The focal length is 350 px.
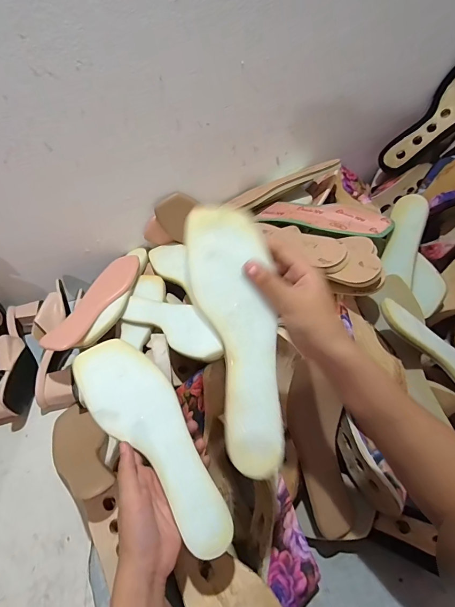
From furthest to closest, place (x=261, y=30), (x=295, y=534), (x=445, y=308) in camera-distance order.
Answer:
(x=445, y=308), (x=261, y=30), (x=295, y=534)

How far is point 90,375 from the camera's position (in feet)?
1.24

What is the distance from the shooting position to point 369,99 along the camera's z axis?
0.67m

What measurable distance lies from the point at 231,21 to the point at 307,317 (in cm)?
43.0

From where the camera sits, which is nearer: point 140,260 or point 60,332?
point 60,332

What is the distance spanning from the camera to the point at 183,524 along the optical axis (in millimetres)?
353

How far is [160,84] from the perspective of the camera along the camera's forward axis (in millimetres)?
503

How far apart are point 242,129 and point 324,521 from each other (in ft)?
1.96

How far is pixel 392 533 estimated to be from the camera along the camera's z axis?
1.527 ft

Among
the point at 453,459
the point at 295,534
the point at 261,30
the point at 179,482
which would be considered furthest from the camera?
the point at 261,30

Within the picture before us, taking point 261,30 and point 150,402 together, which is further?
point 261,30

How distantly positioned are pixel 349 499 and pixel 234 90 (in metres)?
0.61

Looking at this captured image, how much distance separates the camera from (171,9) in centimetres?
44.0

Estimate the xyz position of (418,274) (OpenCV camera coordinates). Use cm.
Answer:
(28.2, -4.3, 53.4)

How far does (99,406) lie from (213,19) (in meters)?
0.51

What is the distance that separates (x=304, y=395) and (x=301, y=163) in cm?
46.5

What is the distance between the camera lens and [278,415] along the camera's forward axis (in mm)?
327

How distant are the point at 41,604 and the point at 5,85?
0.67 metres

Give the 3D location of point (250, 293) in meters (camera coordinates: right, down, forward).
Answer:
(0.021, -0.010, 0.334)

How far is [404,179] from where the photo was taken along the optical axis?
659 millimetres

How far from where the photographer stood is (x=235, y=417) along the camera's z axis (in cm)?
32.3

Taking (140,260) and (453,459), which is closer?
(453,459)

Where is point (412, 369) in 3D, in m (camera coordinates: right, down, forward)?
(0.241, 0.086, 0.475)
